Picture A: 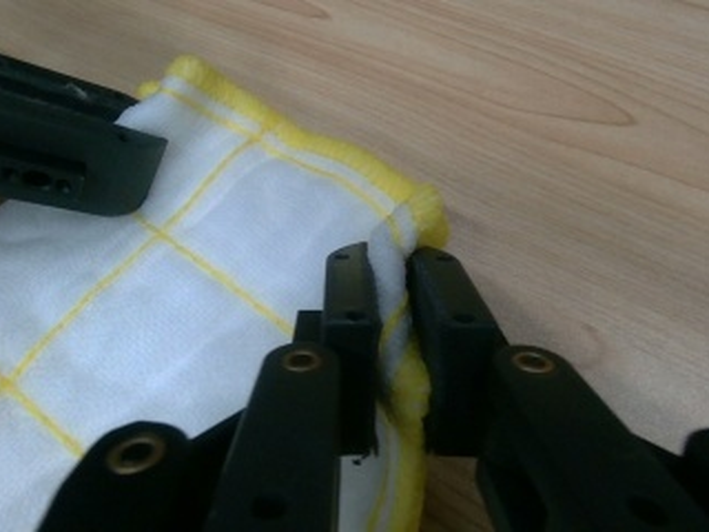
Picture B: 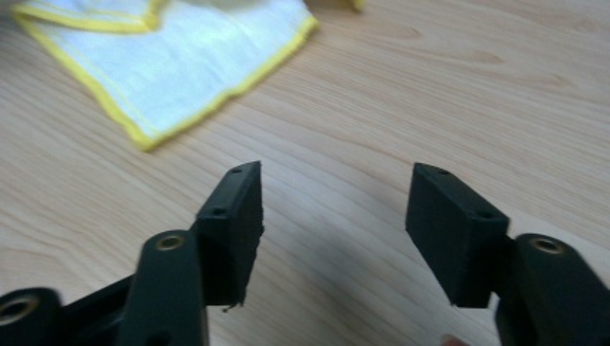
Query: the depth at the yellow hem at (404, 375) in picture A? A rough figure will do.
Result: ~82 mm.
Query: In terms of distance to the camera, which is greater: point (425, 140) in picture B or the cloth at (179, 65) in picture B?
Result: The cloth at (179, 65) in picture B.
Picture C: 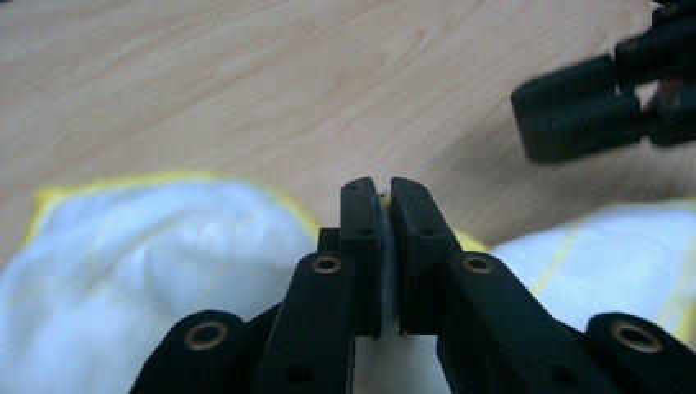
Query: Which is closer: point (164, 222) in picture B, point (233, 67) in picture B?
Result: Point (164, 222) in picture B.
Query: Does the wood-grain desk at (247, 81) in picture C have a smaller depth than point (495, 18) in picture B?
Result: No.
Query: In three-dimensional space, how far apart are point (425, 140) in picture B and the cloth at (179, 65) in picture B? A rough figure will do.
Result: ~142 mm.
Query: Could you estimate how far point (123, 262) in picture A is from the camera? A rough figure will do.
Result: ~103 mm.
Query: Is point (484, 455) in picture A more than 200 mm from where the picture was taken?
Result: No.
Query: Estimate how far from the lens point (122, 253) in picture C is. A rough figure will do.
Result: ~178 mm.
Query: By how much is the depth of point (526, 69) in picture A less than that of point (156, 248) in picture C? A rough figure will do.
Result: 33 mm.
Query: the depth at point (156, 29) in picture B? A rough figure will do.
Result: ~192 mm.
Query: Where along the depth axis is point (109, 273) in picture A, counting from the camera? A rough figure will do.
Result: ~102 mm.
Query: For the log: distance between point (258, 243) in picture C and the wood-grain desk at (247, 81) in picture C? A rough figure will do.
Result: ~137 mm.
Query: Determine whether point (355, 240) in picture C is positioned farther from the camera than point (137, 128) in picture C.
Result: No.
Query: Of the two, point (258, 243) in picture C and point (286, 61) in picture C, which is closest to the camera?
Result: Point (258, 243) in picture C.
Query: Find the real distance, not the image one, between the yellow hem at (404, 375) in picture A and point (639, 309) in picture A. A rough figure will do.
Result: ~63 mm.
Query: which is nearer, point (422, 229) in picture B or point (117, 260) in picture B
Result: Point (422, 229) in picture B.
